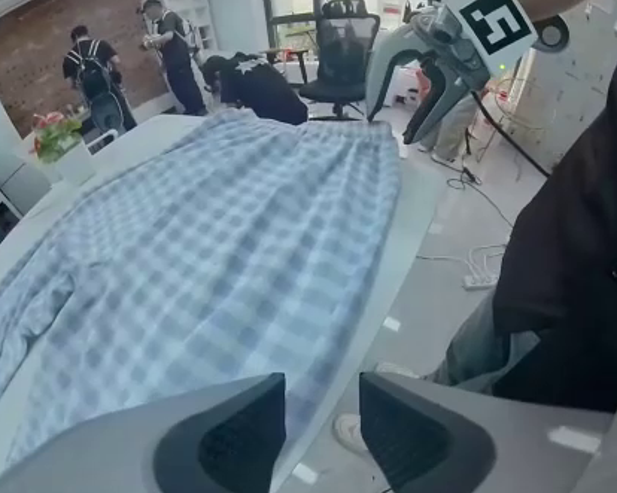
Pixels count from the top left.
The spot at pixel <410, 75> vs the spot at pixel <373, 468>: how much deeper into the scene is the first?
~160.5 cm
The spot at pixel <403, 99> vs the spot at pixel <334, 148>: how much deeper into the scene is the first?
~212.2 cm
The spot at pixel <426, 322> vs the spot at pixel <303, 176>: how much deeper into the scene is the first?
~61.3 cm
